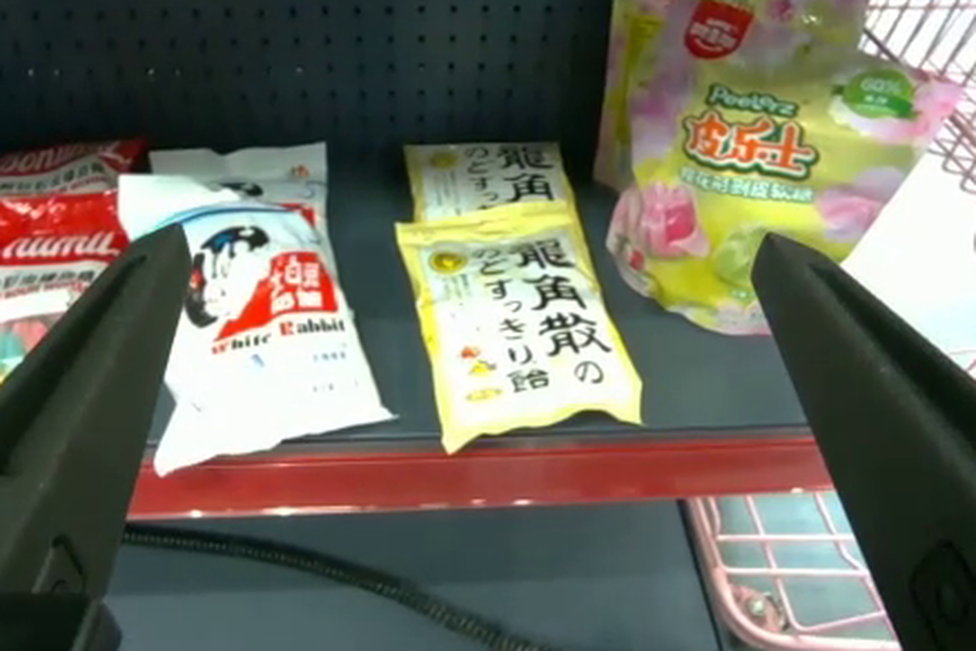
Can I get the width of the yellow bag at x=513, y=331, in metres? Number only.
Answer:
0.113
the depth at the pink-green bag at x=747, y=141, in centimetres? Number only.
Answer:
41.2
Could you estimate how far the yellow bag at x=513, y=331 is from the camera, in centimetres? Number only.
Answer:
44.7
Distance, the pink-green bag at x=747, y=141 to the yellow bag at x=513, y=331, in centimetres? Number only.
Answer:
17.2
